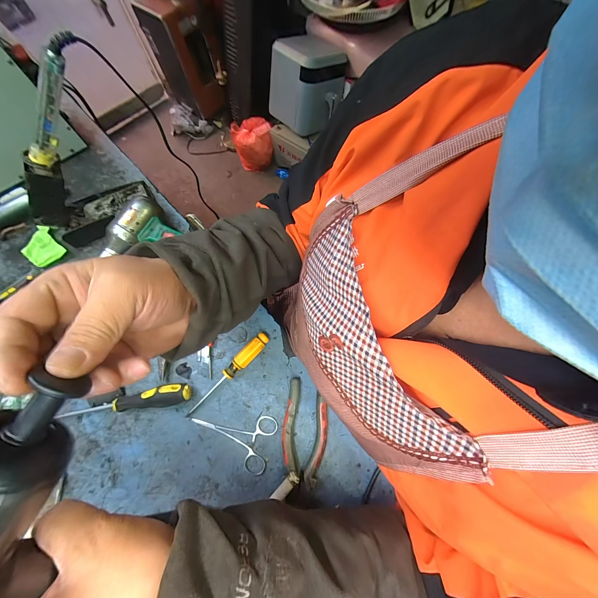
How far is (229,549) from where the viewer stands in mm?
172

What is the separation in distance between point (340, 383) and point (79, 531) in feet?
0.689

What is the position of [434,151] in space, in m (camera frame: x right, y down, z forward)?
(0.086, -0.094, 0.165)

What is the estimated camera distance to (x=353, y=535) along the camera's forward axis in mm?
220

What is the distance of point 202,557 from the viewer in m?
0.170

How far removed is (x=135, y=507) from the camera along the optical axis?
330 mm

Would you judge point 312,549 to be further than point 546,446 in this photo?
Yes

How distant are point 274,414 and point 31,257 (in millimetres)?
504

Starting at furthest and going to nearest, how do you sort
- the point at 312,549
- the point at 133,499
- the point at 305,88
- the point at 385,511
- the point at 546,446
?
1. the point at 305,88
2. the point at 133,499
3. the point at 385,511
4. the point at 312,549
5. the point at 546,446

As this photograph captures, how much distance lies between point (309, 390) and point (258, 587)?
0.219 metres

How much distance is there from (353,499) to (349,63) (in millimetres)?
1767

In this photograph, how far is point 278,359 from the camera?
388mm

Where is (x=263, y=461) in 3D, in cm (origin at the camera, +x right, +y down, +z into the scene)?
(-4.8, 21.5, 34.2)

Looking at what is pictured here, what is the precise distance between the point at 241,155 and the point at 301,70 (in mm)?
533

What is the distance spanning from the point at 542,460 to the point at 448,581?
0.145 meters

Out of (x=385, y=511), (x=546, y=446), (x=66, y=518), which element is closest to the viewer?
(x=546, y=446)

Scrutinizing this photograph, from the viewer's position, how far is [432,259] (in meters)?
0.164

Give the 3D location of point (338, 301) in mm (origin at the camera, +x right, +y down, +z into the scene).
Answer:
(33, 2, 214)

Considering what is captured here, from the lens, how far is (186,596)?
14.9cm

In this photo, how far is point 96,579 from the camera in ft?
0.507

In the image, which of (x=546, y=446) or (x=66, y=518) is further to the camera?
(x=66, y=518)

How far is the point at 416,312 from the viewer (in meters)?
0.176

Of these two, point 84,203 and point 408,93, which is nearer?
point 408,93
